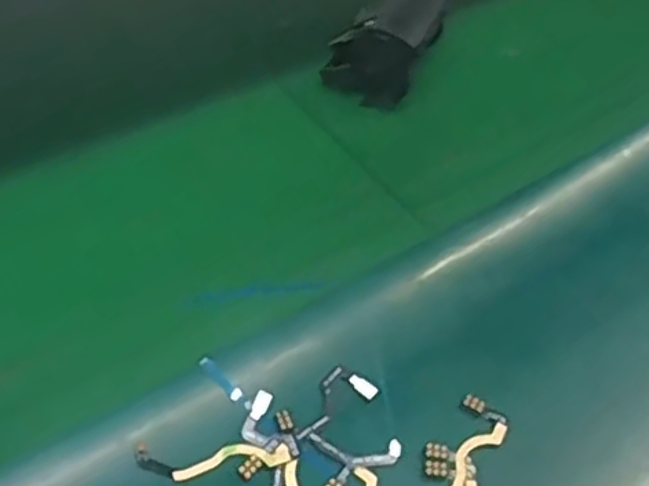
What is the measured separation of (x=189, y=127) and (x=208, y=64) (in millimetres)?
221

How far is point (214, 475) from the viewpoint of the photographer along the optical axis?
264 millimetres

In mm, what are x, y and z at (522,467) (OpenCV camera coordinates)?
(68, 77, 278)

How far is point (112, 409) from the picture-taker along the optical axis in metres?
0.278

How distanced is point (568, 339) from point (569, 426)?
3.7cm

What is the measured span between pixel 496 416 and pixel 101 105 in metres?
0.423

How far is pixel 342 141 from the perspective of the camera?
15.43 inches

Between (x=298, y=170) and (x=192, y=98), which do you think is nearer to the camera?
(x=298, y=170)

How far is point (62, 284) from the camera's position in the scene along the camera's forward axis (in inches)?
13.62

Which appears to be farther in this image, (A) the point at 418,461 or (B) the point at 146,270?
(B) the point at 146,270

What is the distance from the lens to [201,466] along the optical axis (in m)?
0.266

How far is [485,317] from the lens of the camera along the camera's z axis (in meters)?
0.314

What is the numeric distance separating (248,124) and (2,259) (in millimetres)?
135

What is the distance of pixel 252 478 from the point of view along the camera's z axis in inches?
10.46

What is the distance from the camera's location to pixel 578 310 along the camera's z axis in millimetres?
322

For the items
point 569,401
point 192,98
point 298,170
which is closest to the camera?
point 569,401

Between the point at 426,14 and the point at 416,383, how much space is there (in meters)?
0.199

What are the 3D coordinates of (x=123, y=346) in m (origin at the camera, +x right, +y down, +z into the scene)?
(-0.076, 0.039, 0.305)

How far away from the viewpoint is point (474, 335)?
1.015 feet

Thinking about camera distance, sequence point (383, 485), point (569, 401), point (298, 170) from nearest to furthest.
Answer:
point (383, 485) → point (569, 401) → point (298, 170)

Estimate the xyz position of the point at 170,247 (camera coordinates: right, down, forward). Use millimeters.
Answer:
(-69, 2, 360)

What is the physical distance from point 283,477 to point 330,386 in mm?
38

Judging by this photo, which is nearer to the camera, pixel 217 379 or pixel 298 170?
pixel 217 379
